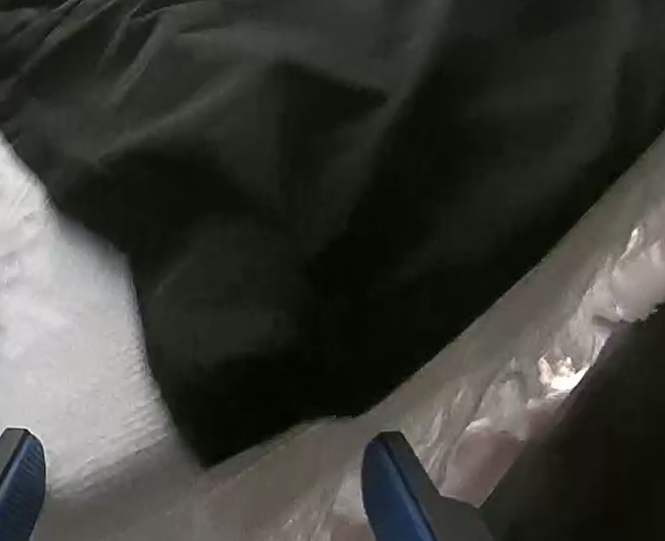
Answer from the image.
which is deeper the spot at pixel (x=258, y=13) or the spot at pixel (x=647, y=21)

the spot at pixel (x=258, y=13)

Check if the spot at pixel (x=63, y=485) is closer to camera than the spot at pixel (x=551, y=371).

yep

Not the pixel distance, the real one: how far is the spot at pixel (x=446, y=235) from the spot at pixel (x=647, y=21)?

about 11.0 centimeters

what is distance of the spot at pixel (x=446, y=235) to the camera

about 13.6 centimeters

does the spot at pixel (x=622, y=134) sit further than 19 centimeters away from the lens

nope

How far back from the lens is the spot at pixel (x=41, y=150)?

about 19.3 centimeters

